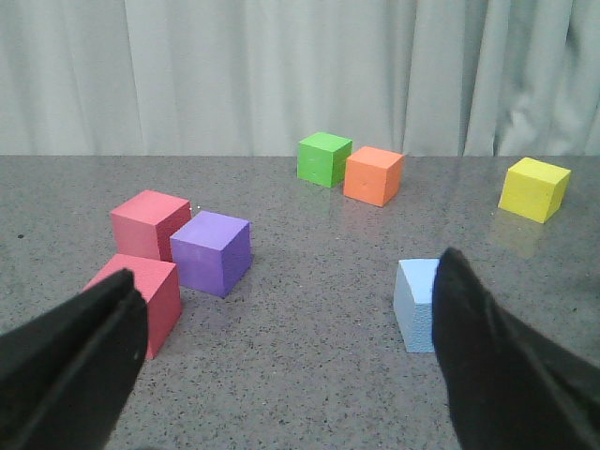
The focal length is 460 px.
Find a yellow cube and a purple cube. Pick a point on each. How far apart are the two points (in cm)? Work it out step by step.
Yellow cube: pixel (534, 189), depth ≈ 60.8 cm
Purple cube: pixel (211, 246), depth ≈ 45.2 cm
Difference across the image ≈ 40.0 cm
Depth difference = 60.8 − 45.2 = 15.6 cm
Total distance = √(difference across the image² + depth difference²) = √(40.0² + 15.6²) = 42.9 cm
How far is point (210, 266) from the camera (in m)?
0.461
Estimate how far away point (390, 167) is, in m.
0.627
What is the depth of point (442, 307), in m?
0.101
